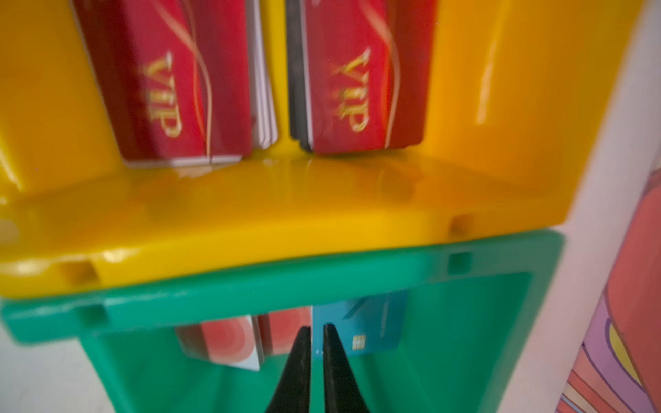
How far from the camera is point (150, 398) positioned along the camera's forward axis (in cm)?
12.0

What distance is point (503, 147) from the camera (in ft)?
0.237

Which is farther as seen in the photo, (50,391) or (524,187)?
(50,391)

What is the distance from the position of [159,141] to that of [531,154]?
13.6 centimetres

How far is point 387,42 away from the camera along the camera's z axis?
95 mm

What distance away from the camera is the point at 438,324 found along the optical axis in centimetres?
11.2

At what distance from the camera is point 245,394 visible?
0.136m

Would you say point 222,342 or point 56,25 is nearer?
point 56,25

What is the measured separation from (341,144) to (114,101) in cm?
9.7

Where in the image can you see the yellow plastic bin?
[250, 200]

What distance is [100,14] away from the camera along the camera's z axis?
0.086 metres

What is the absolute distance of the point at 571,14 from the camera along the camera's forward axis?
0.177ft

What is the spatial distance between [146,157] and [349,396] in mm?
118

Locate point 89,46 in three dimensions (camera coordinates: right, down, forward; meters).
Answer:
(-0.087, -0.057, 0.088)

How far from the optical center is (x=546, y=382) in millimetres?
246

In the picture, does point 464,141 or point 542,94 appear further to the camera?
point 464,141

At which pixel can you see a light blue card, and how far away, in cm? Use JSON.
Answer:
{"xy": [372, 329], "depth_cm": 14.4}

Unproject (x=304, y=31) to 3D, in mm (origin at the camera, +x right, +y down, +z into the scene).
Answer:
(-5, -64, 90)

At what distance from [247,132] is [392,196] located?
2.94 inches
